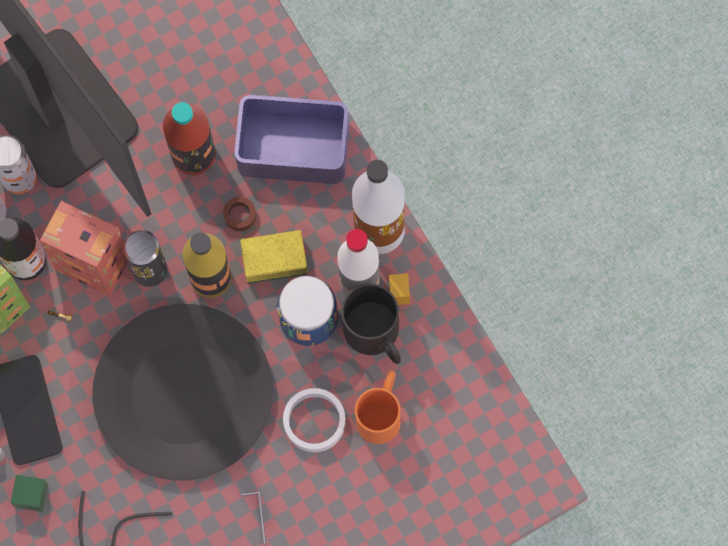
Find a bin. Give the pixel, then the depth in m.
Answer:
(292, 139), 3.702 m

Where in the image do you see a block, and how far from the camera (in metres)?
(29,493), 3.524 metres

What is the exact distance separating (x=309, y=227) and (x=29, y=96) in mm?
469

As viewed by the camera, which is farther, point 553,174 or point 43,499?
point 553,174

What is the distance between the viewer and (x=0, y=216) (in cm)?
363.9

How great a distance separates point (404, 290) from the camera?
11.786 feet

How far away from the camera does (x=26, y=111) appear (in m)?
3.714

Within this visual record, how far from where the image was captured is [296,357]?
361.5cm

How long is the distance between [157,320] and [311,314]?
24.9 centimetres

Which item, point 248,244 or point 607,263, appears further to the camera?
point 607,263

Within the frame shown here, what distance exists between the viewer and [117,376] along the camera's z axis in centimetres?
360.1

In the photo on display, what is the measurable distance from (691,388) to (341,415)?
0.972m

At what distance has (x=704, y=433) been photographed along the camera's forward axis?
4293 millimetres

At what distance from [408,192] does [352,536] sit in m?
1.033

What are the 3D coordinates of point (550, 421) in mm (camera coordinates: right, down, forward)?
(332, 266, 4303)

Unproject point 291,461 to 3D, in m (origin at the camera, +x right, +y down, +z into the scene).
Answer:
(-0.107, 0.280, 3.573)

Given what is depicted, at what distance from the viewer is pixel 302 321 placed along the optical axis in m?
3.527

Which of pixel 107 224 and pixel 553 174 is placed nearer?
pixel 107 224

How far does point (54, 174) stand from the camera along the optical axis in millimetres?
3687
